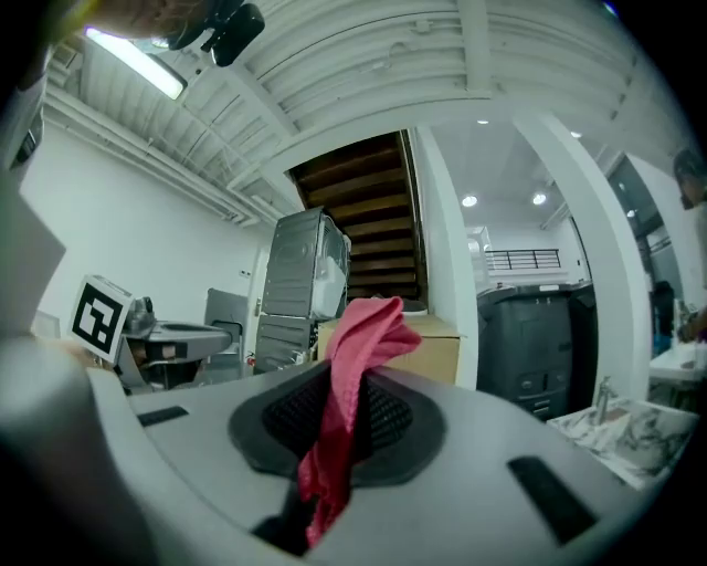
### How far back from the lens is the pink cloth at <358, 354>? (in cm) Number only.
9.7

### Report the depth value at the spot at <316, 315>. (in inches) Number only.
42.1

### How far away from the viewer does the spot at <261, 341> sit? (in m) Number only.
1.145

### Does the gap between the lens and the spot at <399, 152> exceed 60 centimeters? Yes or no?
Yes.

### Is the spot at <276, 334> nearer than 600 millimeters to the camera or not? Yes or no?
No.

